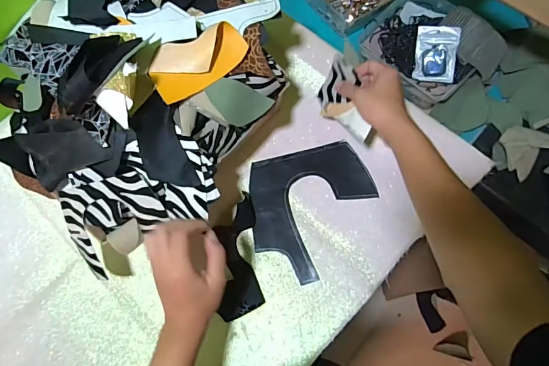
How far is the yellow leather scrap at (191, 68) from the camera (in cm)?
45.5
